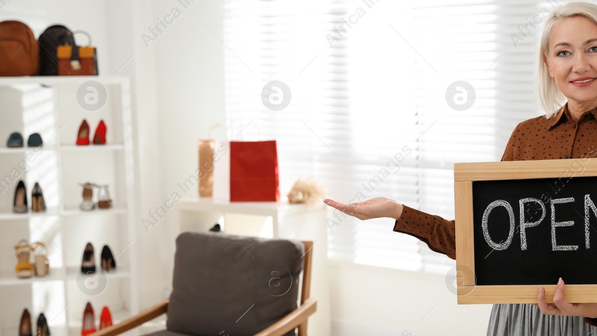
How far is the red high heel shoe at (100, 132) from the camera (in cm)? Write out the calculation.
Edge pixels: (101, 119), (100, 144)
Actual size across the view ≈ 17.0 cm
Size in the image = √((101 - 100)² + (144 - 119)²) = 25 px
Focal length ≈ 660 px
Distance = focal length × actual size / size in the image = 660 × 17.0 / 25 = 448.8 cm
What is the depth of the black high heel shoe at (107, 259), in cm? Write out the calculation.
Edge pixels: (107, 245), (107, 270)
Actual size across the view ≈ 17.6 cm
Size in the image = 270 - 245 = 25 px
Distance = focal length × actual size / size in the image = 660 × 17.6 / 25 = 464.6 cm
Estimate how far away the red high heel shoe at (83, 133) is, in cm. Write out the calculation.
Edge pixels: (84, 119), (84, 145)
Actual size across the view ≈ 17.6 cm
Size in the image = 145 - 119 = 26 px
Distance = focal length × actual size / size in the image = 660 × 17.6 / 26 = 446.8 cm
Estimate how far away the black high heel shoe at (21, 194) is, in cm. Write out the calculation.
Edge pixels: (20, 180), (20, 213)
Actual size across the view ≈ 21.5 cm
Size in the image = 213 - 180 = 33 px
Distance = focal length × actual size / size in the image = 660 × 21.5 / 33 = 430.0 cm
